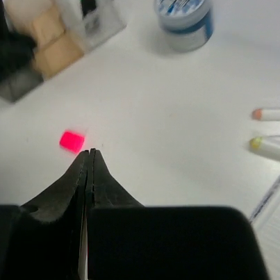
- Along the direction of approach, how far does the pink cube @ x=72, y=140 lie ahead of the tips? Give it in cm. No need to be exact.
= 15
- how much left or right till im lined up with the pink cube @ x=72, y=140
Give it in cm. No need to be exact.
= left by 3
